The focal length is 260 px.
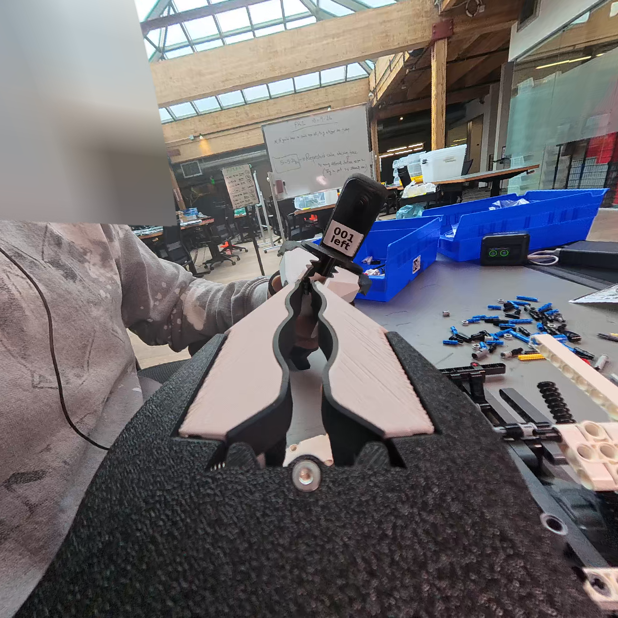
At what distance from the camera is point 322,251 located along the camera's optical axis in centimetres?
26.7

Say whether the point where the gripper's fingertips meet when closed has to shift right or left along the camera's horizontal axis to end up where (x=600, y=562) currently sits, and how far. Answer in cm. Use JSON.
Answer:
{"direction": "right", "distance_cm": 10.6}

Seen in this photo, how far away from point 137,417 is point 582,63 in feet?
20.416

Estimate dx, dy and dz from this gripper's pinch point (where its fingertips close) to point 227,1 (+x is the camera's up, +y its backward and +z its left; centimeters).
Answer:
(464.2, -377.7, 123.7)

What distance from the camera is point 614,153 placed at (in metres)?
3.474

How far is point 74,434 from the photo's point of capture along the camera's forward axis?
19.4 centimetres

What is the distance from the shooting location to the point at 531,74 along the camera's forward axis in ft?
14.104

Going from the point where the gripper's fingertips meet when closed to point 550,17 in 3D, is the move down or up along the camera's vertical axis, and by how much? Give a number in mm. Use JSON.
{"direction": "up", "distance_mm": 4177}

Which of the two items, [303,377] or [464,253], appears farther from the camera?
[464,253]

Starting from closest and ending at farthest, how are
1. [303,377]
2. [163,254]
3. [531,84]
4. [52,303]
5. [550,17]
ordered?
1. [52,303]
2. [303,377]
3. [163,254]
4. [550,17]
5. [531,84]

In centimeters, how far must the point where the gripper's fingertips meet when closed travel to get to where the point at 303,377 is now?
18.6

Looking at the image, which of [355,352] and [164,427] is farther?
[355,352]

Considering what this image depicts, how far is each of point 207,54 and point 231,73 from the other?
17.54 inches

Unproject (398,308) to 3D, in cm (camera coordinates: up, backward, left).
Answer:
(0.0, -42.9, -14.9)

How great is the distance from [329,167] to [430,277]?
2.154m

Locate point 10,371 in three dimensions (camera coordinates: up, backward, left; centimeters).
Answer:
(-4.0, -16.7, 19.2)

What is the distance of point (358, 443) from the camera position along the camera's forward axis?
0.230 feet

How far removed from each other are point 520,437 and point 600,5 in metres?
6.090

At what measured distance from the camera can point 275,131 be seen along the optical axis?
7.215ft

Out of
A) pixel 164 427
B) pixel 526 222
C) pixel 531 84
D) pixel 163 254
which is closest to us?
pixel 164 427

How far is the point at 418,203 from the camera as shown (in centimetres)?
284.6

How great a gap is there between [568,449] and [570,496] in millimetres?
28

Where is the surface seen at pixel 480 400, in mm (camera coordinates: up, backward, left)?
(-77, -218, -144)

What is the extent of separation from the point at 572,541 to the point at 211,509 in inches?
5.63

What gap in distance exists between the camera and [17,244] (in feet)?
0.661

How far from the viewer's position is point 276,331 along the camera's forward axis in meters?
0.097

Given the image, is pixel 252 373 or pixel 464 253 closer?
pixel 252 373
